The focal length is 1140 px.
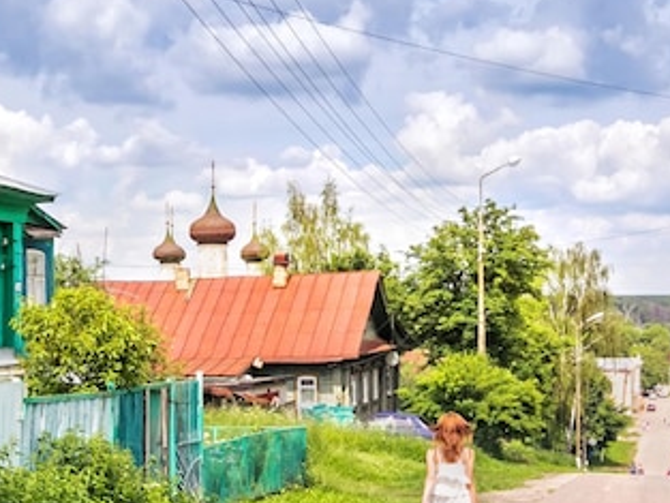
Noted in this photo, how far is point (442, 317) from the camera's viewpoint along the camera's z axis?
4571 cm

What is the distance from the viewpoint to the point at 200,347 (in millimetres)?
42589

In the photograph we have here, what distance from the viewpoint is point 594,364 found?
73315 millimetres

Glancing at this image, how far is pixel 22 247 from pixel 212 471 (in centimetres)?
740

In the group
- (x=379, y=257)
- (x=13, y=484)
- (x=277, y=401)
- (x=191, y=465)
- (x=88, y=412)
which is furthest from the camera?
(x=379, y=257)

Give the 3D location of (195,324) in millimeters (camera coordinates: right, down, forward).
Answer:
(-5359, 2806, 43845)

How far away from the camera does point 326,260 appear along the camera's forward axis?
67520 mm

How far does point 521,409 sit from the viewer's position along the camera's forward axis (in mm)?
39606

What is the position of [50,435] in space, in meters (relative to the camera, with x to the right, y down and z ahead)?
(-3.02, 1.95, 11.98)

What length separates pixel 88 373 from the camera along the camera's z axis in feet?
46.4

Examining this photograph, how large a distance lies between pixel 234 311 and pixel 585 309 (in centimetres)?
3252

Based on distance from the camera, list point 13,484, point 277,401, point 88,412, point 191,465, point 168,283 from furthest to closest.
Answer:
point 168,283
point 277,401
point 191,465
point 88,412
point 13,484

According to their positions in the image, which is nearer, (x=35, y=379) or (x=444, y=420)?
(x=444, y=420)

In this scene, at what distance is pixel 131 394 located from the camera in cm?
1416

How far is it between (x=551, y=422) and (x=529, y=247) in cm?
2201

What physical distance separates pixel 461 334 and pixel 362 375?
4.67 metres

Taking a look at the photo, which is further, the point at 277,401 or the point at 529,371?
the point at 529,371

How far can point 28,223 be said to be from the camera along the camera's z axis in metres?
22.4

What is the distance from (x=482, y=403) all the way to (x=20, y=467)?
29666 mm

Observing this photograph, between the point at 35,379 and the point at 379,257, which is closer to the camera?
the point at 35,379

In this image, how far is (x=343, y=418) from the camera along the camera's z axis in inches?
1424

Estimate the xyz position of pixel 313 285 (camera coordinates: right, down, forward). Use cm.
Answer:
(-83, 133, 4399)

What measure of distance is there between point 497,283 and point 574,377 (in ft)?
77.0
